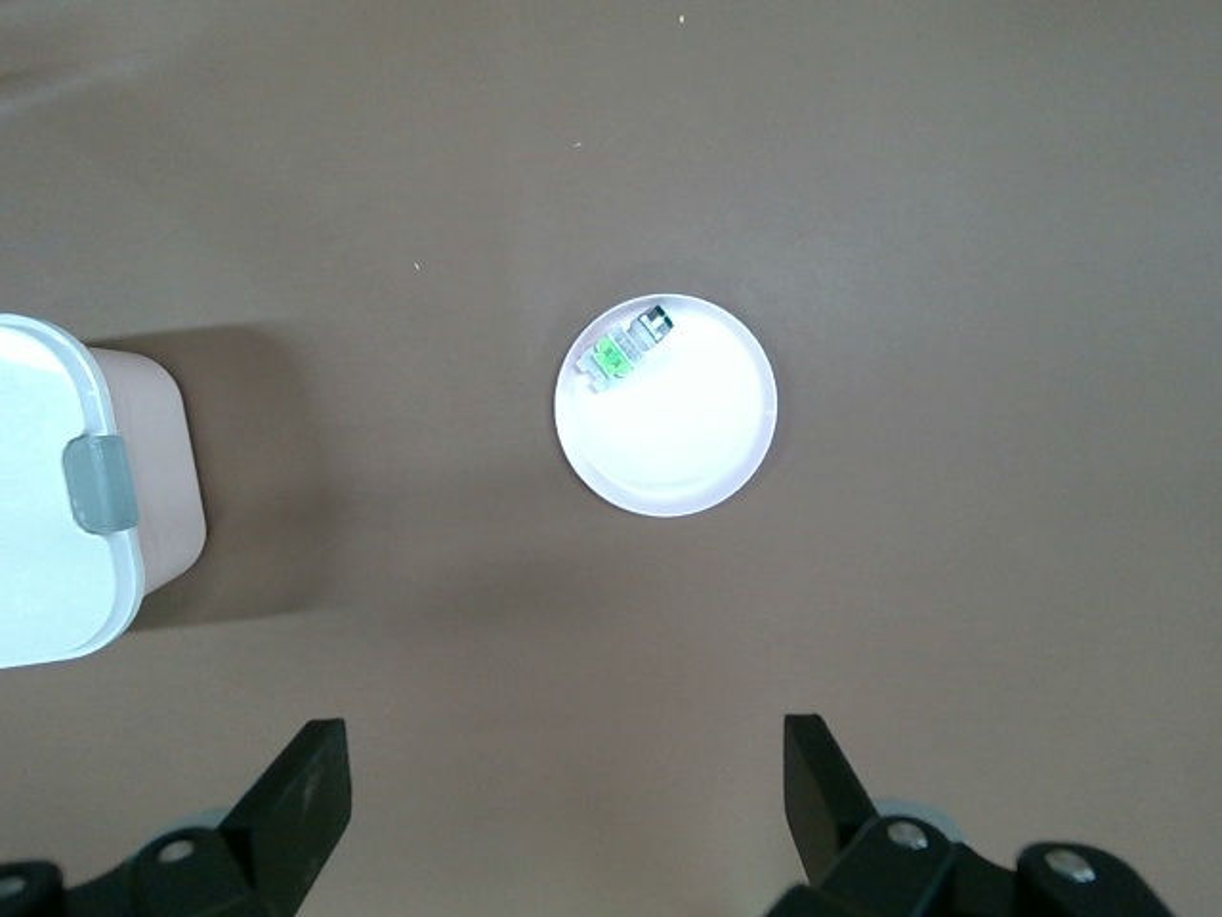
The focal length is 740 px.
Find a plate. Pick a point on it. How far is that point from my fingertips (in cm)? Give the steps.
Where the fingertips would meet: at (567, 730), depth ≈ 16.4 cm
Plate: at (663, 444), depth ≈ 62.9 cm
Forward = object depth − fingertip depth = 62.9 − 16.4 = 46.5 cm
Right of the fingertips ≈ 5.1 cm
Down from the fingertips ≈ -7.4 cm
Total distance = √(forward² + right² + down²) = √(46.5² + 5.1² + (-7.4)²) = 47.4 cm
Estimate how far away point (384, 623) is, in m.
0.658
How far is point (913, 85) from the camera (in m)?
0.593
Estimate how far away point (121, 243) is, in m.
0.623
